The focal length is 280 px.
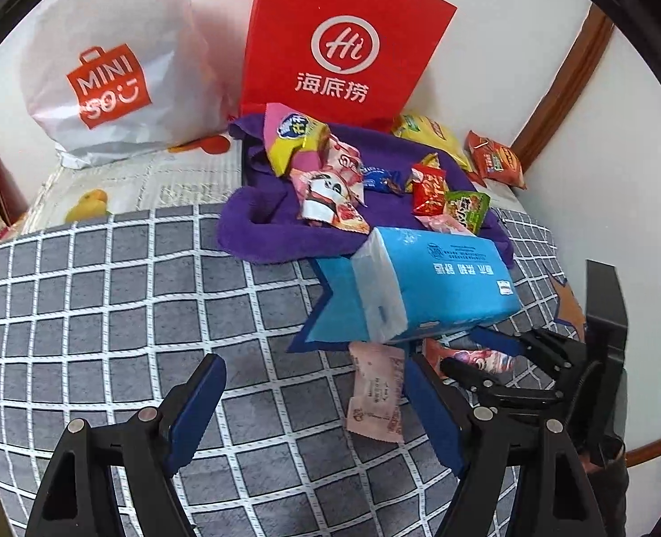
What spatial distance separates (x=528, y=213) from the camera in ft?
2.005

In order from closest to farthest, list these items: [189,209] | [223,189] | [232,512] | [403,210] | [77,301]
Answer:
[232,512], [77,301], [189,209], [223,189], [403,210]

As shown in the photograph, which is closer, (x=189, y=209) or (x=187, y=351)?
(x=187, y=351)

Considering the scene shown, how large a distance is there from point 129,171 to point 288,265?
22.9cm

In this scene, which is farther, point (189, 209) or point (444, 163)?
point (444, 163)

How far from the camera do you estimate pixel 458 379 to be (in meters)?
0.187

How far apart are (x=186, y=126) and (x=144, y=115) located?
0.200 ft

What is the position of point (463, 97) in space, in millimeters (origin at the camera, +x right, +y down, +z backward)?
(283, -365, -452)

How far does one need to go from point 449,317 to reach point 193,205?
24.1 cm

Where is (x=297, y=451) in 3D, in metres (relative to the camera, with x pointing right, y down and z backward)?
(-0.021, 0.121, -0.154)

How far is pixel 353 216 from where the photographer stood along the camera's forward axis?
0.228 metres

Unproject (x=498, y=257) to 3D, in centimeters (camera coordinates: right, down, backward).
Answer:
(17.7, -1.3, -25.1)

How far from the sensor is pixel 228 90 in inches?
12.09

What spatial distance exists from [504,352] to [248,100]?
1.315ft

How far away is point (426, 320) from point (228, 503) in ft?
0.603

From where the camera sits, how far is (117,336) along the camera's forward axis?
15.6cm

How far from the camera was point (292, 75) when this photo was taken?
0.278 metres

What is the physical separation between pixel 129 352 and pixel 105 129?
0.252 m

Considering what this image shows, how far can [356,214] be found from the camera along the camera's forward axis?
0.231 metres

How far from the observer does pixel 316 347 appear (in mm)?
203

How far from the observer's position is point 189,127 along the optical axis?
27.5 centimetres

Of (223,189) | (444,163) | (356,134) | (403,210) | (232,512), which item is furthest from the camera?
(444,163)

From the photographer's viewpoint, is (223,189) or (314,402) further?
(223,189)
